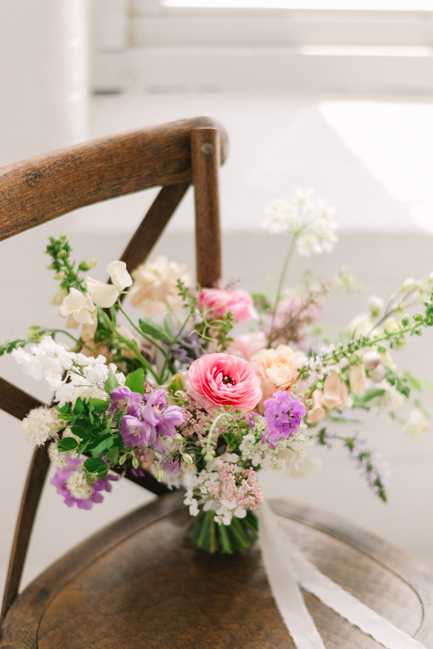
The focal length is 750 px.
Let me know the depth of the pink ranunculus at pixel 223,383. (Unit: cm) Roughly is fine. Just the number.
61
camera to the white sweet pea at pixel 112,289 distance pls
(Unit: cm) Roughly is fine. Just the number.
61
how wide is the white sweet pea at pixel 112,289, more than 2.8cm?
yes
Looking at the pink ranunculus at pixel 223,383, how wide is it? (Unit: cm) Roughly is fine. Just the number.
6
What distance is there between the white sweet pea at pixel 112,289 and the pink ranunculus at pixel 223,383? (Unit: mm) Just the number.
118
